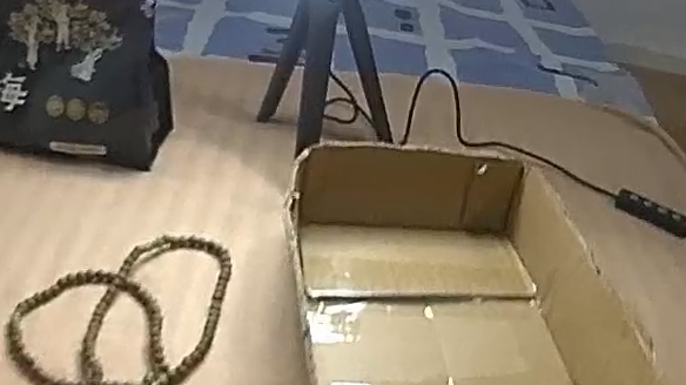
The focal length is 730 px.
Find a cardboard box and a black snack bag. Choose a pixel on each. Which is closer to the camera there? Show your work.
Cardboard box: pixel (485, 382), depth: about 40.0 cm
Black snack bag: pixel (15, 58), depth: about 51.2 cm
Compare the depths: 40.0 < 51.2
Closer to the camera: cardboard box
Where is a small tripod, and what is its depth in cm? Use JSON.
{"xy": [329, 0], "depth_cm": 51.1}
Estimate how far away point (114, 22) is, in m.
0.496
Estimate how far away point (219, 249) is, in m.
0.471
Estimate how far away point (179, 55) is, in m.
0.747
